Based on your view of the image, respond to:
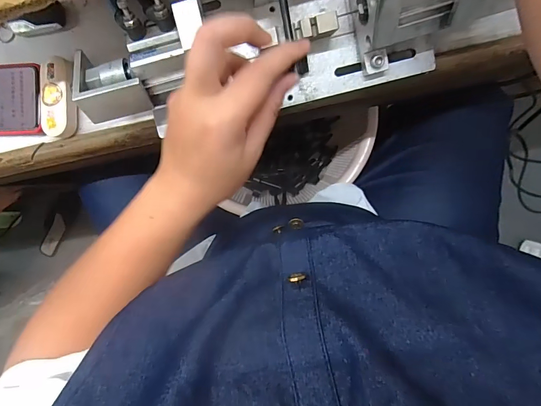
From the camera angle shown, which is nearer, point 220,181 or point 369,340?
point 369,340

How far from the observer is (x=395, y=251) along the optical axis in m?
0.251

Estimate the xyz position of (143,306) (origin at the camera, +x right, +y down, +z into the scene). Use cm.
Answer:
(-9.7, 7.8, 26.0)

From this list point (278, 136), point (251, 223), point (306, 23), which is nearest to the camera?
point (306, 23)

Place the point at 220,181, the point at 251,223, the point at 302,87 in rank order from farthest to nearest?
the point at 251,223 > the point at 302,87 > the point at 220,181

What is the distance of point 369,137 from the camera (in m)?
0.559

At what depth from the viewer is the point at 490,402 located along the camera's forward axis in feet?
0.587

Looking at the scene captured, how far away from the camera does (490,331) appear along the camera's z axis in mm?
202

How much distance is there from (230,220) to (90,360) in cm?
27.8

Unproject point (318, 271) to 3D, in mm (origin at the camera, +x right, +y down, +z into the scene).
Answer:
(32, 47, 251)

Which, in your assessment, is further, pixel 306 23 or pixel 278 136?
pixel 278 136

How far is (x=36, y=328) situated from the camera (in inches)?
11.24

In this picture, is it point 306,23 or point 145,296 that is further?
point 306,23

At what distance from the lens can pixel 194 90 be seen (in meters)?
0.209

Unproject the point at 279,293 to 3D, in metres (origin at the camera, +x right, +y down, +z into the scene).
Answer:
(0.005, 0.061, 0.245)

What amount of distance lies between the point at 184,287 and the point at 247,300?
0.185ft

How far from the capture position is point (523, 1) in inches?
9.47

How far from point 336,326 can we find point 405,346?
1.40 inches

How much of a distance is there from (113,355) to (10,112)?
29.4 cm

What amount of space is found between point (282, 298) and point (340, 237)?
0.203ft

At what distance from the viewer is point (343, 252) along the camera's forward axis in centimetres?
25.2

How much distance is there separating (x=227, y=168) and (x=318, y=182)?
39.8 cm

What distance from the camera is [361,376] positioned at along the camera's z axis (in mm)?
194
